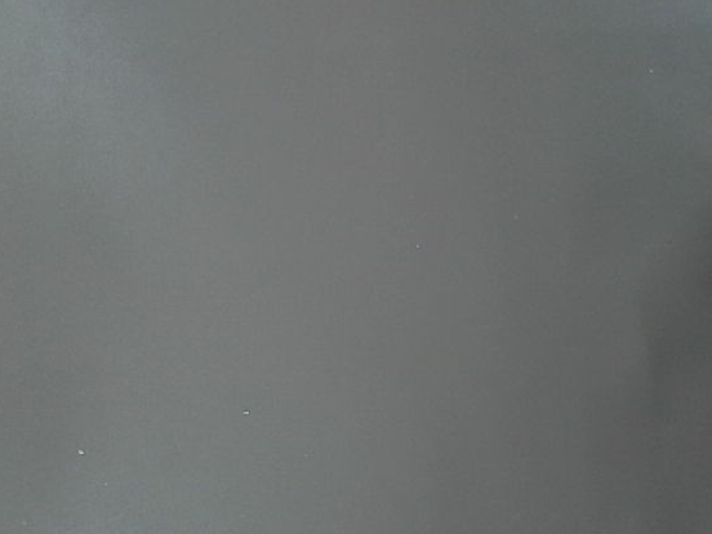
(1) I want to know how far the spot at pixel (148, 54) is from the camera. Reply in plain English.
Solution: In this image, the depth of the spot at pixel (148, 54) is roughly 0.408m.
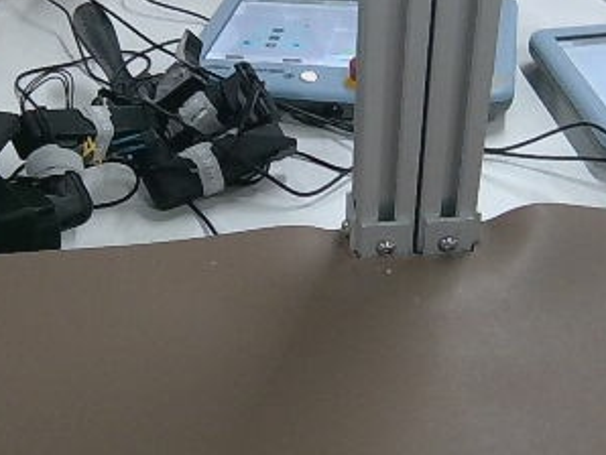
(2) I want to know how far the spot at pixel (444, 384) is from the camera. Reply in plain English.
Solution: In this image, the depth of the spot at pixel (444, 384) is roughly 0.438m.
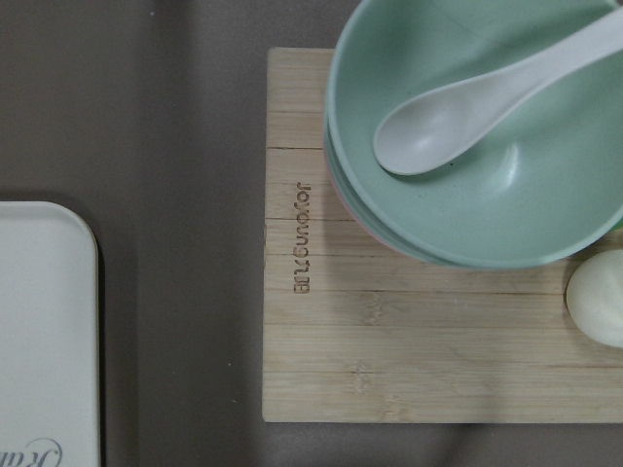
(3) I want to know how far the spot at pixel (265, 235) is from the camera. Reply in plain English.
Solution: In this image, the depth of the spot at pixel (265, 235) is roughly 0.291m.
